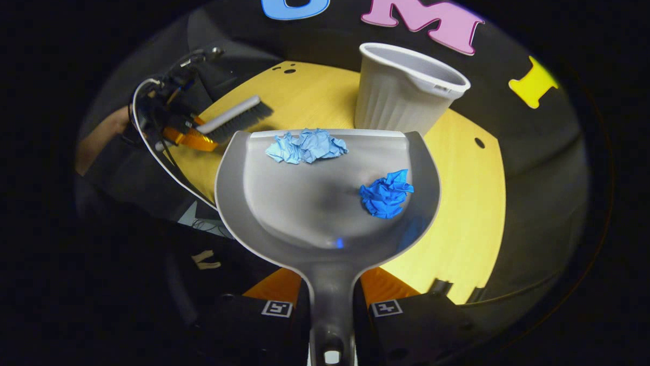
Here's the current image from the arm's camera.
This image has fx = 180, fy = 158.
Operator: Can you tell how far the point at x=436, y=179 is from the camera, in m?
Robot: around 0.135 meters
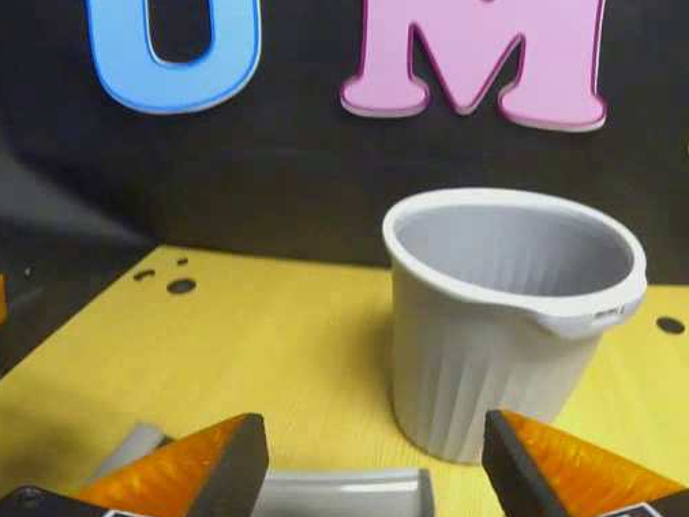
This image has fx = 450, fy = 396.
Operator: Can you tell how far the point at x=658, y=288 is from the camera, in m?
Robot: around 0.626 meters
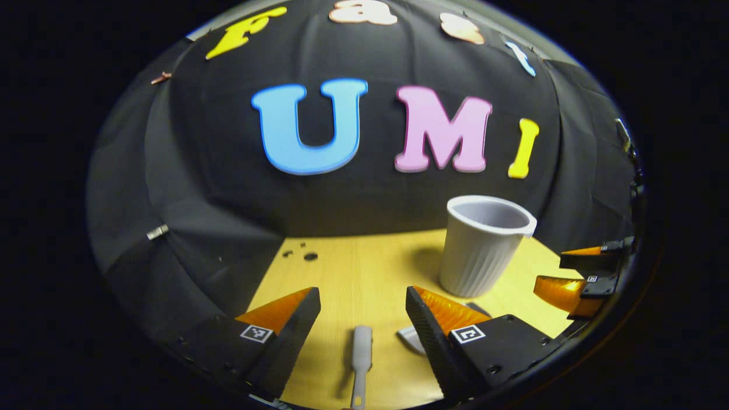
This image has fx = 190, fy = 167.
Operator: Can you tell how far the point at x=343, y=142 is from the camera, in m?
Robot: around 0.403 meters
